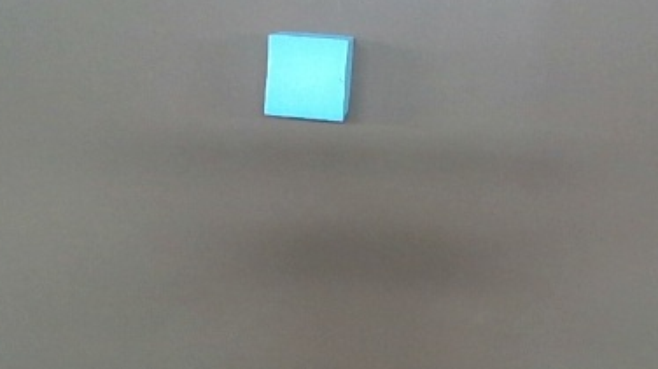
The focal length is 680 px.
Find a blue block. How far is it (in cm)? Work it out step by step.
Location: (310, 63)
Edges: (266, 74), (350, 79)
Apparent size = √((350 - 266)² + (79 - 74)²) = 84 px
Physical size ≈ 6.4 cm
Depth = focal length × physical size / apparent size = 680 × 6.4 / 84 = 51.8 cm
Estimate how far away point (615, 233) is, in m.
0.593
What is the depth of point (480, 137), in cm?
58.0
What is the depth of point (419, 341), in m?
0.609
